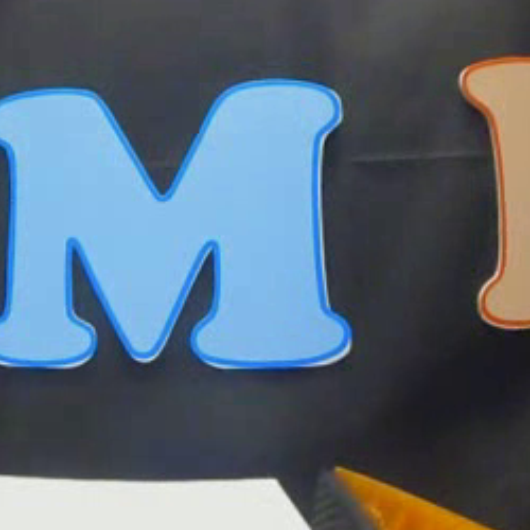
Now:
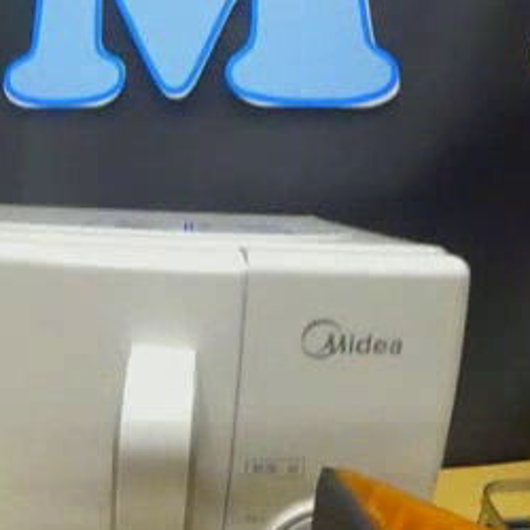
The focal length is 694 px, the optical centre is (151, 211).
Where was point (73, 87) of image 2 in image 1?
[47, 350]
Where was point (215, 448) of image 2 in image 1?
out of view
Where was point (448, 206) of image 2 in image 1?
[394, 443]
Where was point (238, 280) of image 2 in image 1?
out of view
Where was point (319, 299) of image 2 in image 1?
out of view
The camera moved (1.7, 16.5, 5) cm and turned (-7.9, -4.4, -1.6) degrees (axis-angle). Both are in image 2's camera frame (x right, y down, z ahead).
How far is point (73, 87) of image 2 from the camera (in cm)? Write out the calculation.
Same point in image 1: (47, 350)
Lens distortion: too large to triangulate
Depth ≈ 55.1 cm
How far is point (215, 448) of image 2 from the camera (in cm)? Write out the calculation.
Same point in image 1: out of view, so can't triangulate
Depth ≈ 20.8 cm
